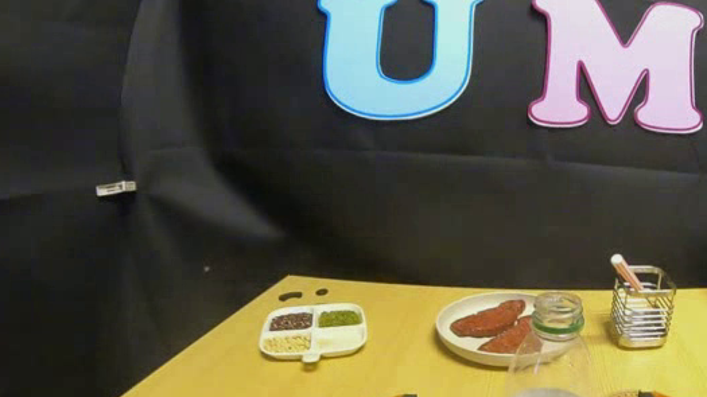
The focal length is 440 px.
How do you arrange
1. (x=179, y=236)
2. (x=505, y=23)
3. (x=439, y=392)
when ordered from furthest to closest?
(x=179, y=236) → (x=505, y=23) → (x=439, y=392)

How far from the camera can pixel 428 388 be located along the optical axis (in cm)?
46.7

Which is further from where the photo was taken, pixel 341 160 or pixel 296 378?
pixel 341 160

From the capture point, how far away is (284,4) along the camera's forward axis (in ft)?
2.743

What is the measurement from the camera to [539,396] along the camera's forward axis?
0.221 metres

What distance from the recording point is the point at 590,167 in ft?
2.334

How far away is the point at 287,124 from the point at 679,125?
0.762 m

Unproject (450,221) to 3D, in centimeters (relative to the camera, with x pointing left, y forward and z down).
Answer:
(-17.9, 80.1, 4.9)

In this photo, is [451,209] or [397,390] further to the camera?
[451,209]

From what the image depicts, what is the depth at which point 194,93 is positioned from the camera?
0.915 m

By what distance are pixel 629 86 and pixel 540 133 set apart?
0.203 m

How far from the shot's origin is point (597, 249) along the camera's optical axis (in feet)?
2.390

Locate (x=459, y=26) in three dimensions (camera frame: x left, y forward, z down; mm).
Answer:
(-169, 745, -366)

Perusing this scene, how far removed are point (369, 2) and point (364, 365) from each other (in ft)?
2.346

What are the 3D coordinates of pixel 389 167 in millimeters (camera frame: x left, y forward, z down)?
(-66, 816, -65)

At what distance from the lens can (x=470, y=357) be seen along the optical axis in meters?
0.508

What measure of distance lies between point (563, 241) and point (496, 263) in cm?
13.7

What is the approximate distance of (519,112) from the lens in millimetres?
736

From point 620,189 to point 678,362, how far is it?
41.0 cm

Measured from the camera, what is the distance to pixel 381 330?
2.086 feet

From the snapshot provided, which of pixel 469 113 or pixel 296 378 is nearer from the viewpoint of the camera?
pixel 296 378

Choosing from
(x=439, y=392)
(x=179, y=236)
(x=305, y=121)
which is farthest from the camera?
(x=179, y=236)

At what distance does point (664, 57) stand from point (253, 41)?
82.2 centimetres
